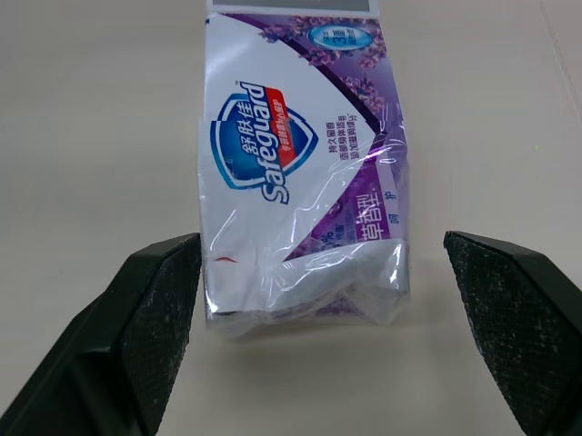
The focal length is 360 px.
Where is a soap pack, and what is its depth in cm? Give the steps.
Location: (300, 182)
Edge pixels: (198, 169), (407, 167)
Size in pixels = √((407 - 198)² + (169 - 167)²) = 209 px
Actual size ≈ 5.8 cm
Distance = focal length · actual size / size in pixels = 360 · 5.8 / 209 = 10.0 cm
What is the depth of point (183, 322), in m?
0.09
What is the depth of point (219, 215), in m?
0.09
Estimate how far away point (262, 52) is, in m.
0.11
